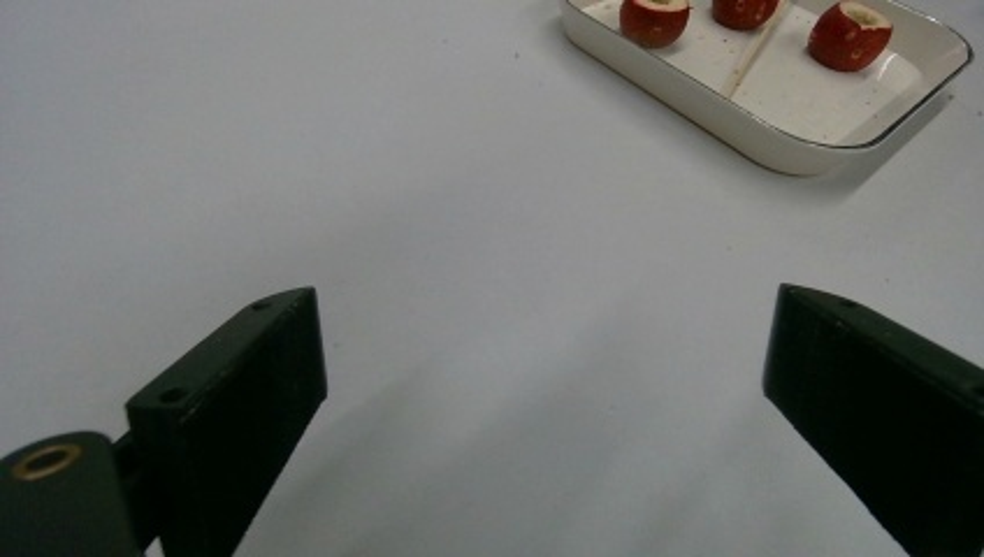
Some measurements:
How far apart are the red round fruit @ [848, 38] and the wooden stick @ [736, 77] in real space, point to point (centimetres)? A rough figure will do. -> 5
